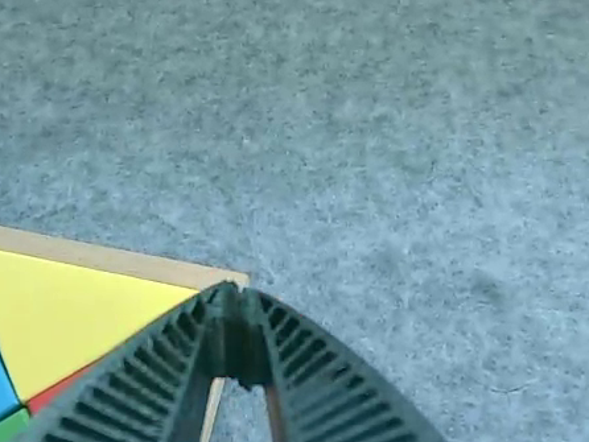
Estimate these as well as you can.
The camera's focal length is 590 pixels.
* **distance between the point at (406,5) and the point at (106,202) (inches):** 6.8
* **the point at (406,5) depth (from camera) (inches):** 11.4
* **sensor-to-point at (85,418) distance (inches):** 3.4
